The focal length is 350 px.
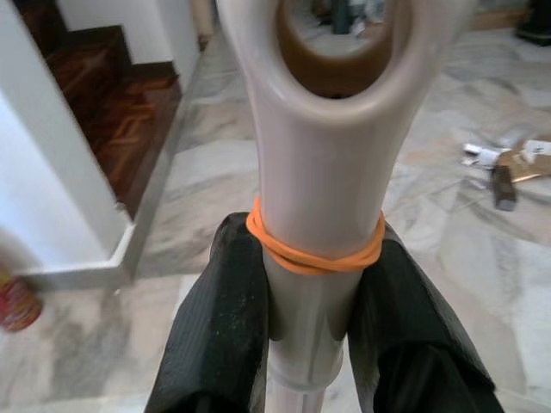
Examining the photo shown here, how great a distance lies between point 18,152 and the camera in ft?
2.351

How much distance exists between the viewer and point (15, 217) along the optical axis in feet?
2.729

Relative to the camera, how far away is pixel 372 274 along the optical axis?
73 millimetres

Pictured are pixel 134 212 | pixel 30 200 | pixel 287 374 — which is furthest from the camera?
pixel 134 212

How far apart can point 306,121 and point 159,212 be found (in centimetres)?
122.7

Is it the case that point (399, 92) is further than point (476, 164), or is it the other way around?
point (476, 164)

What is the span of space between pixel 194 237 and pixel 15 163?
0.515 m

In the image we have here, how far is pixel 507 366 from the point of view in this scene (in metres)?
0.779

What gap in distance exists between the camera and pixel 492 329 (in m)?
0.828

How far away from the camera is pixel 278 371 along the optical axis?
94 millimetres

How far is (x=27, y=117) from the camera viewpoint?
665 mm

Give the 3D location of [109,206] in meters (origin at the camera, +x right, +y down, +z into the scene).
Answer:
(-0.451, 0.004, 0.936)

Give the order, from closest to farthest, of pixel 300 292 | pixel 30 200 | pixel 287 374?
pixel 300 292, pixel 287 374, pixel 30 200

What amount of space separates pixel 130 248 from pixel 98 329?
22.8 centimetres

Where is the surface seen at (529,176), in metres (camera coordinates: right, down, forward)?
(0.836, -0.093, 1.164)

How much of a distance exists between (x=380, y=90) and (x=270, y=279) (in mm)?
45

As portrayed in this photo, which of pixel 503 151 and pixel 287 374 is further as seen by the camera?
pixel 503 151

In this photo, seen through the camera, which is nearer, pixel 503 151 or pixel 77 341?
pixel 77 341

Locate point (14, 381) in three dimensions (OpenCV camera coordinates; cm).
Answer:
(-62.9, 42.1, 83.6)

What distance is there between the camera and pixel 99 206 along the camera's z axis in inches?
35.06

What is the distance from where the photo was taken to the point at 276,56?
0.072 metres

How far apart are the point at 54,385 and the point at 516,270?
3.896 ft

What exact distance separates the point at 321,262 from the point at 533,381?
95.7cm
